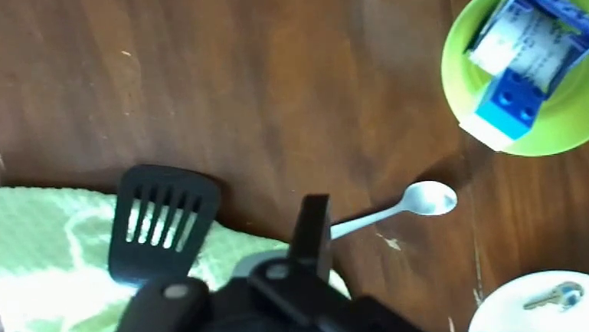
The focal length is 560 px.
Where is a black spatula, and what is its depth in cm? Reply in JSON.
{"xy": [168, 198], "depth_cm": 46.5}
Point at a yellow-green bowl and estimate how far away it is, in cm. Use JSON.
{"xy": [584, 106], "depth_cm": 38.5}
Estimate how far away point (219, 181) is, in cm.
46.7
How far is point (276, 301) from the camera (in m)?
0.106
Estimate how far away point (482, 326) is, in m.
0.454
